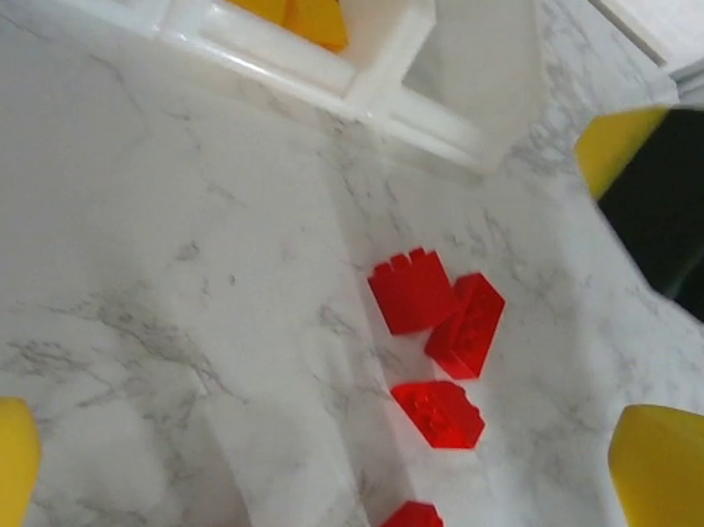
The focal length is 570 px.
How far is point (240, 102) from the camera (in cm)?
31.8
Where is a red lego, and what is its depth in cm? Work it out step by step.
Position in the image: (440, 413)
Edges: (421, 383), (470, 448)
Apparent span = sqrt((470 - 421)^2 + (448 - 383)^2) = 81 px
Actual span: about 4.6 cm
Depth = focal length * actual span / apparent span = 570 * 4.6 / 81 = 32.4 cm
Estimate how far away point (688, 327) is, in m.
0.61
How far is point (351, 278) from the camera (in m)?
0.34
